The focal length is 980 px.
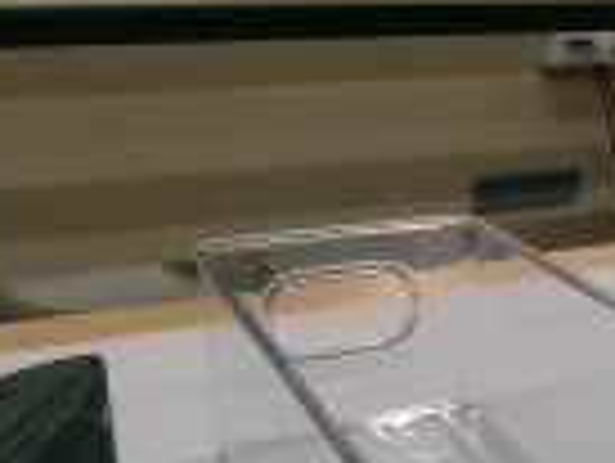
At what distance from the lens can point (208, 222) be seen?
5.064 feet

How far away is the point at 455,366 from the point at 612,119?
4.657 feet

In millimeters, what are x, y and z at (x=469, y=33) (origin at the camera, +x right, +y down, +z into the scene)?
(205, -245, 1226)

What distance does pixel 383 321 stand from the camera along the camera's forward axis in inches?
13.81

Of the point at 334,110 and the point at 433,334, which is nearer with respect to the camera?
the point at 433,334

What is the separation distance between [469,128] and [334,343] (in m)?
1.305

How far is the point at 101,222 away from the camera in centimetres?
149.5

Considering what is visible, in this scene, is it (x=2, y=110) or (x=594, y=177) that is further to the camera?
(x=594, y=177)

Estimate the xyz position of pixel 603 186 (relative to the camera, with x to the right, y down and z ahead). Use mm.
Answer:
(536, -84, 1716)

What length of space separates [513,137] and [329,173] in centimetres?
32.5

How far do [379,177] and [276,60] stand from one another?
0.250 m

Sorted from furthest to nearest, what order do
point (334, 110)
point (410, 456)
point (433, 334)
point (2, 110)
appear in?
point (334, 110) > point (2, 110) > point (433, 334) > point (410, 456)

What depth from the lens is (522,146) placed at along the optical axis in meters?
1.650

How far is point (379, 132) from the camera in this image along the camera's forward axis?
157.5 cm

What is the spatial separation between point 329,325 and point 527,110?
1352mm

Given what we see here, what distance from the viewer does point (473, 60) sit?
5.192ft

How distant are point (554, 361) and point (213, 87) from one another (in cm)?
123.5

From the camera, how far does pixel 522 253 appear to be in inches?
11.78

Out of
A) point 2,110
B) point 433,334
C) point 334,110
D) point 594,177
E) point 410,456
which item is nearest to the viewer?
point 410,456

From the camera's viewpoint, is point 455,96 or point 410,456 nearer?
point 410,456

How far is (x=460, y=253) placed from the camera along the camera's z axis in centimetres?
34.0

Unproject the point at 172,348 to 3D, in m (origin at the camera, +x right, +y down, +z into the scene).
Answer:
(-0.056, 0.051, 0.435)

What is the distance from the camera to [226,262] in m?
0.320
